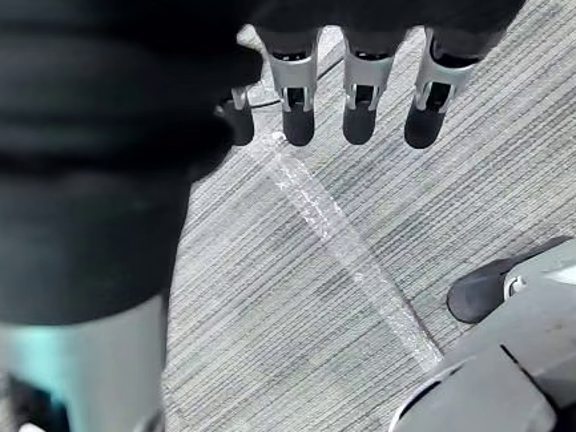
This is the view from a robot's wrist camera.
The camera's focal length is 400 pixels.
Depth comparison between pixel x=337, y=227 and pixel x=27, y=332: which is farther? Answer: Pixel x=337, y=227.
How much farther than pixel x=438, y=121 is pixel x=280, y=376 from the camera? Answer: Roughly 48.0 centimetres.
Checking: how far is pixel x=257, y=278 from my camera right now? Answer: Roughly 66.0 centimetres.
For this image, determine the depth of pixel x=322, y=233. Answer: Roughly 63.3 centimetres.
